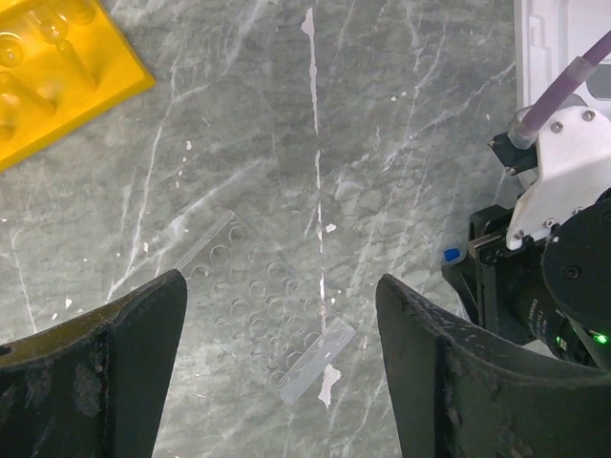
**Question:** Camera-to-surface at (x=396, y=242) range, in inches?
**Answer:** 14.0 inches.

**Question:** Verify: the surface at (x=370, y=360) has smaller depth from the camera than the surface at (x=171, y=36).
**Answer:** No

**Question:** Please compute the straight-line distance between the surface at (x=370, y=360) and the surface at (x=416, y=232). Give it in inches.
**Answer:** Estimated: 4.6 inches.

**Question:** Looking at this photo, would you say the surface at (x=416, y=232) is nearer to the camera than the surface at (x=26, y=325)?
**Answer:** No

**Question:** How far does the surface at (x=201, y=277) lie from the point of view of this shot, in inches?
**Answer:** Looks like 12.4 inches.

